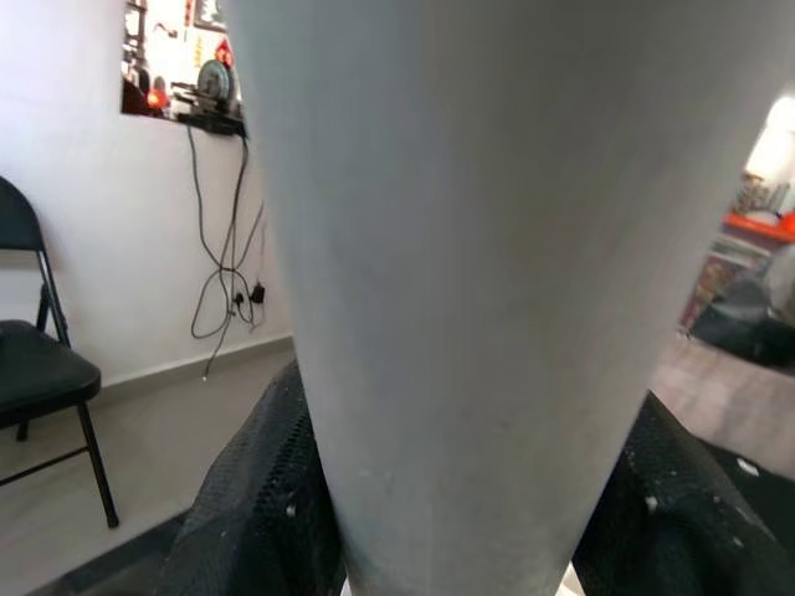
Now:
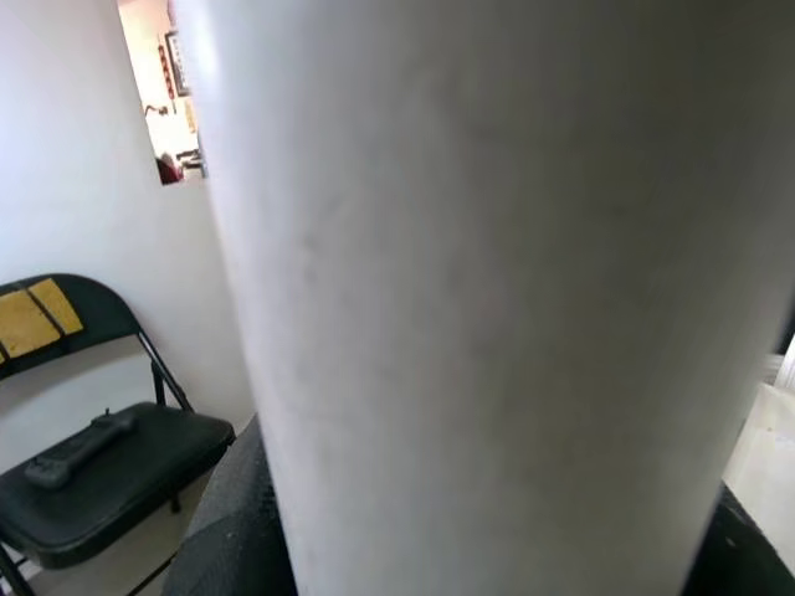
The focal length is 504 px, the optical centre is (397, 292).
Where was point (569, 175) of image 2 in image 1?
out of view
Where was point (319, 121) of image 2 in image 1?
out of view
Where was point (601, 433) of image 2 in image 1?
out of view
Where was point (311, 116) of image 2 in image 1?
out of view
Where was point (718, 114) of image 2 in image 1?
out of view
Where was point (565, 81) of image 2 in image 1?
out of view
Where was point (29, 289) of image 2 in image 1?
out of view
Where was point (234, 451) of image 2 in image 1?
on the gripper
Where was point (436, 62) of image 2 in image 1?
out of view
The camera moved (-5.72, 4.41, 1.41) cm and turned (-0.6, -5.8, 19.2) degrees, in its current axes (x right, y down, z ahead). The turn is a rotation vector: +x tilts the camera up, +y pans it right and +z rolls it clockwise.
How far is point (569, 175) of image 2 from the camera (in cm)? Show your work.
Match in image 1: out of view, so can't triangulate
Estimated depth ≈ 4.3 cm
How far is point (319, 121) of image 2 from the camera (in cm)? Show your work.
Match in image 1: out of view, so can't triangulate
Estimated depth ≈ 4.5 cm
